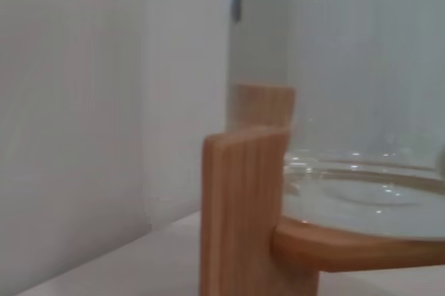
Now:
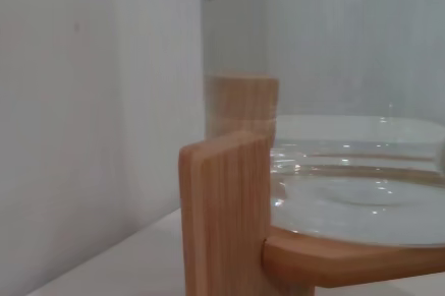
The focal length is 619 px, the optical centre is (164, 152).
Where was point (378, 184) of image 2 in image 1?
[383, 188]
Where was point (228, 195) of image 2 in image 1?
[245, 182]
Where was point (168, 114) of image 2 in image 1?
[186, 123]
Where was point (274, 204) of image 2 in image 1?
[285, 198]
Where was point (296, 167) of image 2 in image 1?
[308, 169]
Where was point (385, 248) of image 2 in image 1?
[385, 240]
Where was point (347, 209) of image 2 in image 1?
[353, 207]
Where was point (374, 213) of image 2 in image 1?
[378, 211]
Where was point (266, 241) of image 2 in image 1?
[276, 228]
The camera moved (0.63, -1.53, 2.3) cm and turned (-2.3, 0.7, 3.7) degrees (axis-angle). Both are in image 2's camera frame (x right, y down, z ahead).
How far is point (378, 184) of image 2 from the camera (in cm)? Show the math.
Same point in image 1: (383, 188)
Lens distortion: small
Corrected for the turn = (383, 188) rotated by (2.3, -0.7, -3.7) degrees = (375, 149)
Disparity in y = 149 - 184 = -35 px
Pixels from centre = 149 - 152 = -3 px
Depth = (focal length * move down - pixels from centre * move ahead) / disparity = (619 * (-1.53) - (-3) * 2.3) / (-35) = (-947.07 - (-6.9)) / (-35) = -940.17 / (-35) = 26.9 cm
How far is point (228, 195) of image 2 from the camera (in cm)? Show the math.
Same point in image 1: (245, 182)
Lens distortion: small
Corrected for the turn = (245, 182) rotated by (2.3, -0.7, -3.7) degrees = (238, 152)
Disparity in y = 152 - 195 = -43 px
Pixels from centre = 152 - 152 = 0 px
Depth = (focal length * move down - pixels from centre * move ahead) / disparity = (619 * (-1.53) - 0 * 2.3) / (-43) = (-947.07 - 0) / (-43) = -947.07 / (-43) = 22.0 cm
